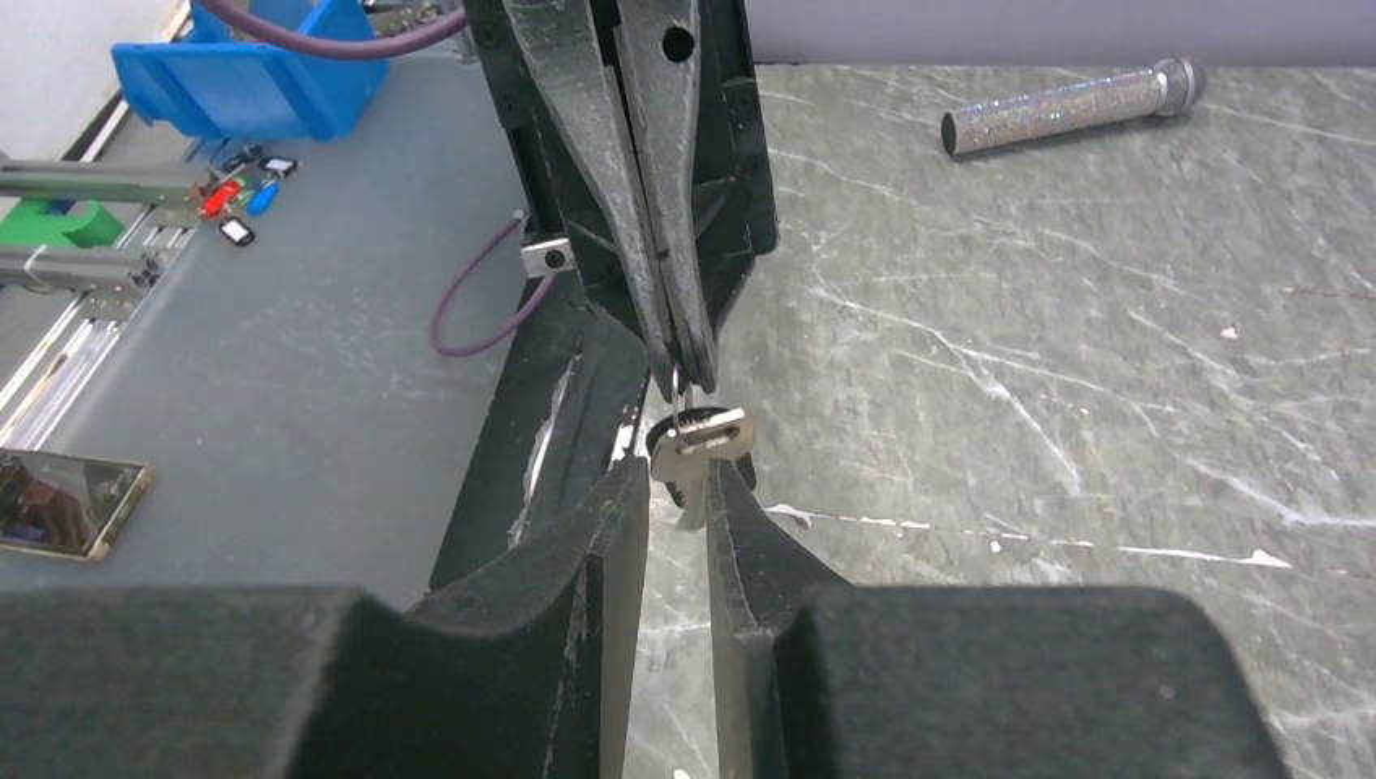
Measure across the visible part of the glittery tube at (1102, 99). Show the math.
Actual span ≈ 23.0 cm
Endpoints: (942, 132), (1203, 80)
Span in the image = sqrt((1203 - 942)^2 + (132 - 80)^2) = 266 px
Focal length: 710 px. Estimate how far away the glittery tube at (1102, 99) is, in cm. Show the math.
Distance from the camera = focal length * actual span / span in the image = 710 * 23.0 / 266 = 61.4 cm
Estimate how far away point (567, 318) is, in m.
0.594
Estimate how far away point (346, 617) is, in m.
0.033
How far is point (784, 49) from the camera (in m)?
0.783
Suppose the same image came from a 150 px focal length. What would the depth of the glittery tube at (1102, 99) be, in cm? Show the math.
Distance from the camera = focal length * actual span / span in the image = 150 * 23.0 / 266 = 13.0 cm
